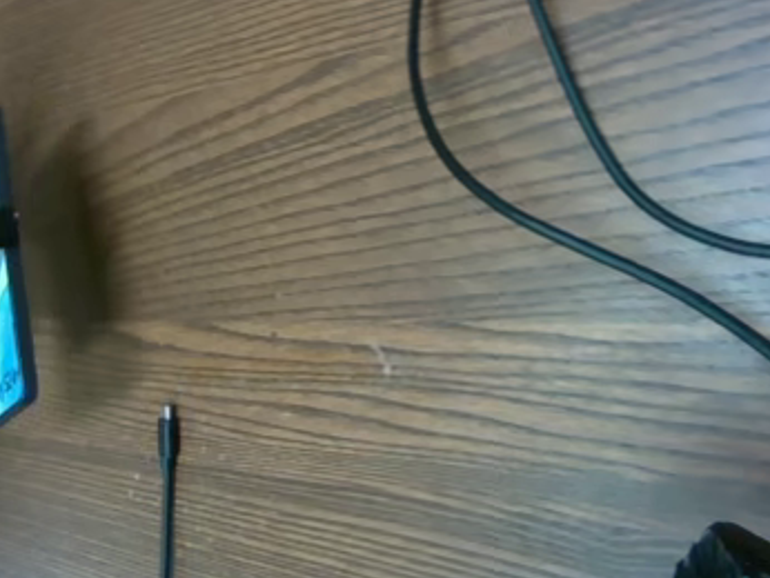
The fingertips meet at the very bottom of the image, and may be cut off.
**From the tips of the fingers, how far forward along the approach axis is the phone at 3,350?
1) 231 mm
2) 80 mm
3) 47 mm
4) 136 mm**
1

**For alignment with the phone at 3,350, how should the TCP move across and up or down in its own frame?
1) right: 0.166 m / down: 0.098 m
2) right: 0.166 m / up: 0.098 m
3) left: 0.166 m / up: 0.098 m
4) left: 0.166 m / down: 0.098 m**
4

